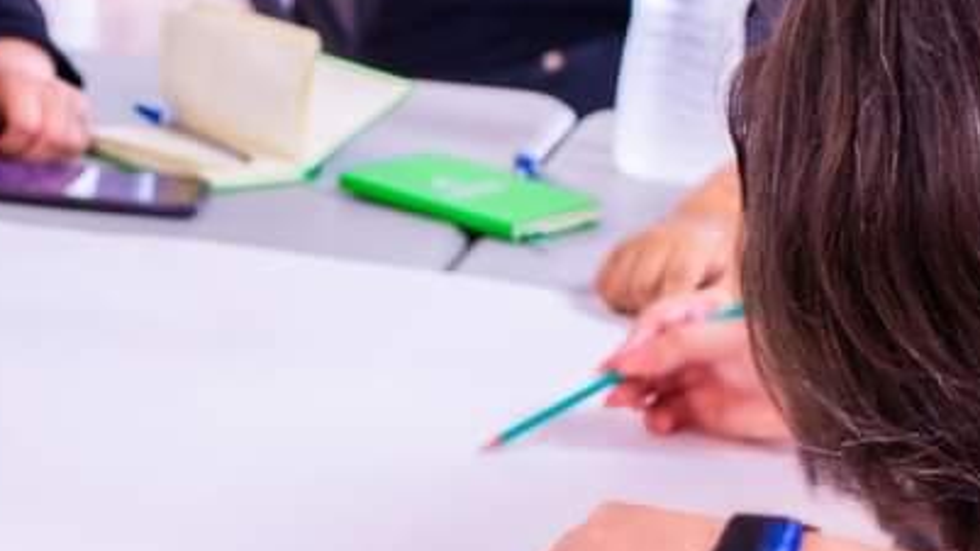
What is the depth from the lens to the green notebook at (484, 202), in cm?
213.1
